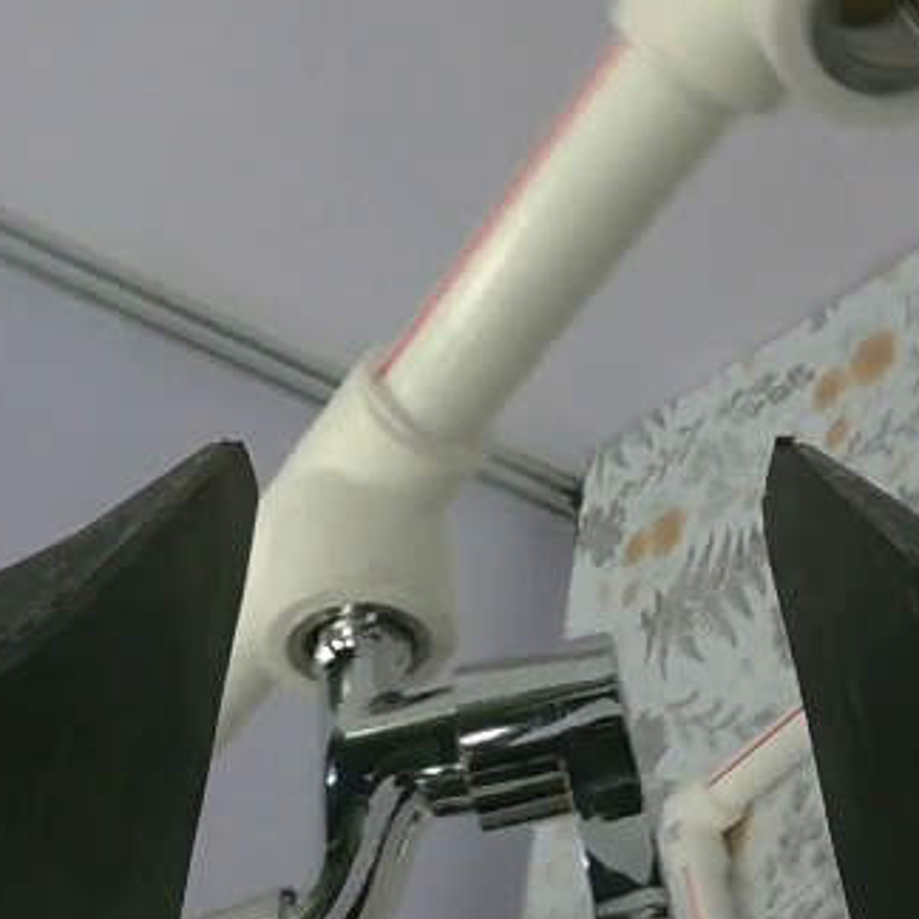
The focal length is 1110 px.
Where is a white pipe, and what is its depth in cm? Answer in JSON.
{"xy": [631, 140], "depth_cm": 18.7}
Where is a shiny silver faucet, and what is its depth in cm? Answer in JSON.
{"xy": [517, 744], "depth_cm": 17.9}
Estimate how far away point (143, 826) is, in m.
0.107
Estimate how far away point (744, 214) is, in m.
0.739
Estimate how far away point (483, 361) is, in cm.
21.1
